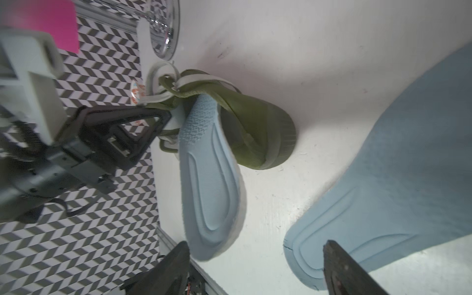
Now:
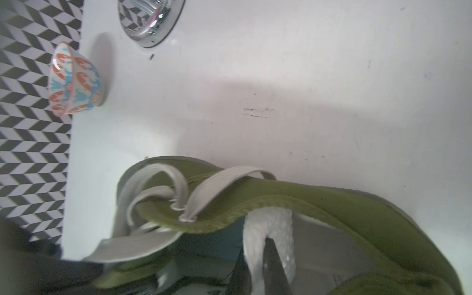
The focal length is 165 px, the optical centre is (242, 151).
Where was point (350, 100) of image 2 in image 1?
out of view
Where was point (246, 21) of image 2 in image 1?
[207, 2]
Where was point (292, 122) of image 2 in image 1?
[240, 43]
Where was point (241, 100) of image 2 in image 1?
[216, 52]
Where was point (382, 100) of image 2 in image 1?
out of view
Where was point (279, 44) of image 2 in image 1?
out of view
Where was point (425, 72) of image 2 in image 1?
out of view
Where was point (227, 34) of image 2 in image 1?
[201, 18]
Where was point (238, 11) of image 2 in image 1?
out of view
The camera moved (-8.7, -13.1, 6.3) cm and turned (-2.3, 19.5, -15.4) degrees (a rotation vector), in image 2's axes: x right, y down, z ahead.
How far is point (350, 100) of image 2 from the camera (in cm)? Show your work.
Match in image 1: out of view, so can't triangulate
Depth ≈ 13.7 cm
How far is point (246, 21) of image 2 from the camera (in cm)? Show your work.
Match in image 1: (207, 2)
Lens distortion: small, but non-square pixels can throw off triangulation
Depth ≈ 18.5 cm
